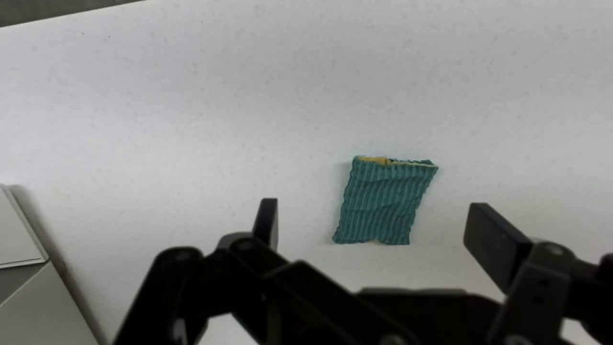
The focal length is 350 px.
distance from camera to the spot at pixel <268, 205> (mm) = 145
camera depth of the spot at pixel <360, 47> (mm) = 316
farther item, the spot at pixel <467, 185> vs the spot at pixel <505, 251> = spot at pixel <467, 185>
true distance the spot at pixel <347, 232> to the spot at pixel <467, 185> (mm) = 134
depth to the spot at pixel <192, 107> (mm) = 343
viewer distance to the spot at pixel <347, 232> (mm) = 373
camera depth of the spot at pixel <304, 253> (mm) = 407
